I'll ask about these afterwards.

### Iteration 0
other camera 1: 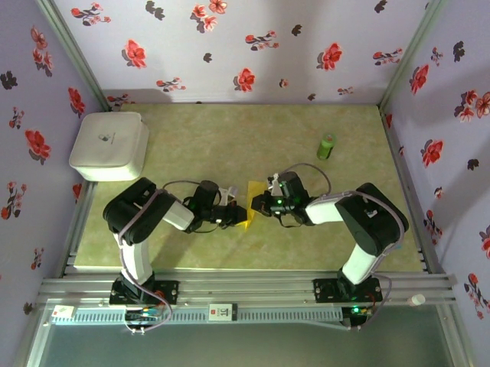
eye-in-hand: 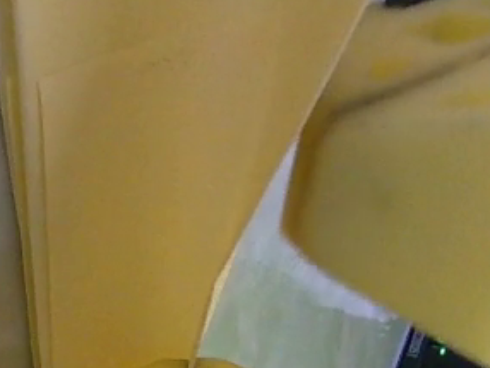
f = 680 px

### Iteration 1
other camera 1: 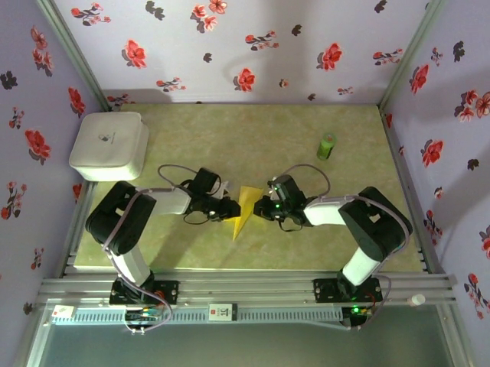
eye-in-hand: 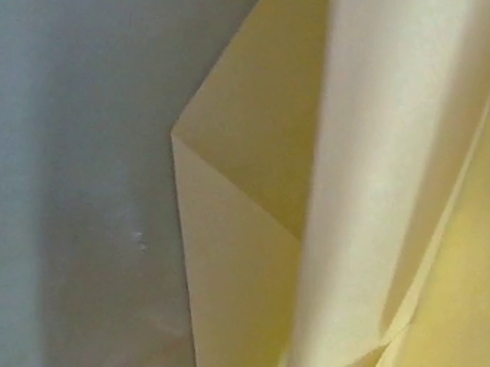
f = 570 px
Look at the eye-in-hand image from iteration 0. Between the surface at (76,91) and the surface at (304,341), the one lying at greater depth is the surface at (304,341).
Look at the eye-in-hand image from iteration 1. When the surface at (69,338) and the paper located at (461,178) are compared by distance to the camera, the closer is the surface at (69,338).
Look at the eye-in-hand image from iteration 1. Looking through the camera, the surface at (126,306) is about 0.076 m away.
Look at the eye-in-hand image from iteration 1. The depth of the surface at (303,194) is 0.089 m.
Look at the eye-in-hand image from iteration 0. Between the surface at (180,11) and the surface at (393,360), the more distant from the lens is the surface at (393,360).
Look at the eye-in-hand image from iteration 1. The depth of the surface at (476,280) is 0.102 m.
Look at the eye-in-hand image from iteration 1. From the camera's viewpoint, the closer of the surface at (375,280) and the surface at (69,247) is the surface at (69,247).
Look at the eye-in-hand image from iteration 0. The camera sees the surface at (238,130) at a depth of 0.080 m.
